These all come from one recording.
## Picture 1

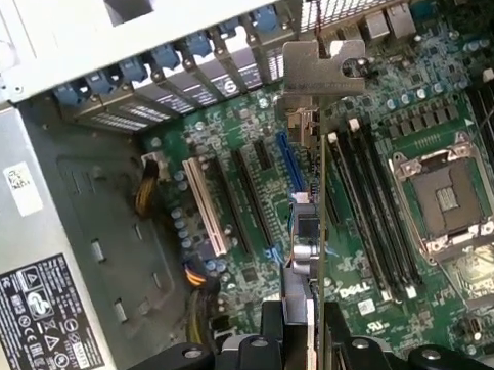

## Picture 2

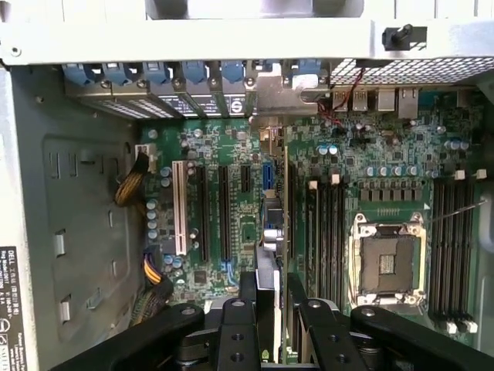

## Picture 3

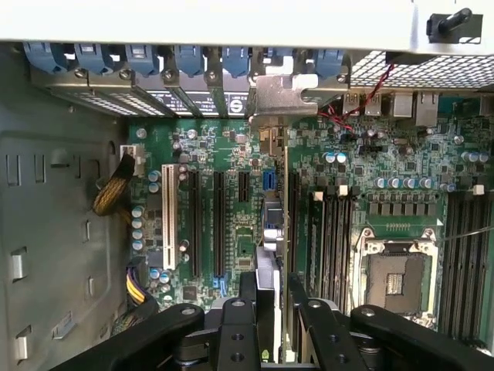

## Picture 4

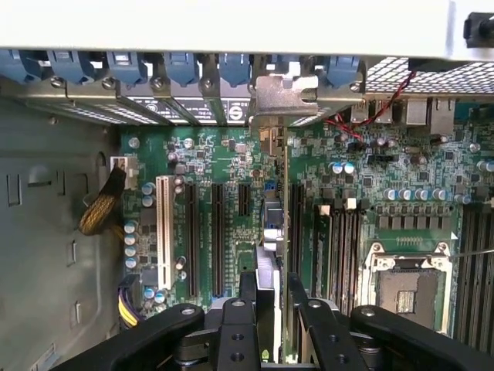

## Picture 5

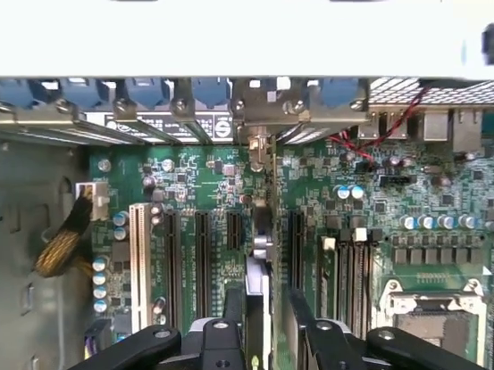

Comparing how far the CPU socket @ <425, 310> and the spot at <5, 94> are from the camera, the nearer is the spot at <5, 94>.
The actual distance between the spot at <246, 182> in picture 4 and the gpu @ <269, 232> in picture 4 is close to 9.5 centimeters.
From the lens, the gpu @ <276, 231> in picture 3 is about 14.6 centimeters away.
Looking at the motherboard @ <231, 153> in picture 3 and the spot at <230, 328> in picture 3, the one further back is the motherboard @ <231, 153> in picture 3.
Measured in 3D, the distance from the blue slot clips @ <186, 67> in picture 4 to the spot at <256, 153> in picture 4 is 13.0 centimeters.
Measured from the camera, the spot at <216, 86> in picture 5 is 11.0 centimeters away.
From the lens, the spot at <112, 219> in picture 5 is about 22.9 centimeters away.
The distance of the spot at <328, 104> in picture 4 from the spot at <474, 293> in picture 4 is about 22.9 centimeters.
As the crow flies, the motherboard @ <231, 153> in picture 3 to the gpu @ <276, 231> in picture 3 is 12.2 centimeters.
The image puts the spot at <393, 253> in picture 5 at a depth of 23.4 centimeters.
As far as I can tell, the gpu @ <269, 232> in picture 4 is 14.7 centimeters from the camera.
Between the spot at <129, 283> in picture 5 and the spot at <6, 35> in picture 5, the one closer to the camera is the spot at <6, 35> in picture 5.
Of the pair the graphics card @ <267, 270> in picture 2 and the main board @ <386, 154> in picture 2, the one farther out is the main board.
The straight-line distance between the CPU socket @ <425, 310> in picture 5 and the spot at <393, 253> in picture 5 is 4.7 centimeters.
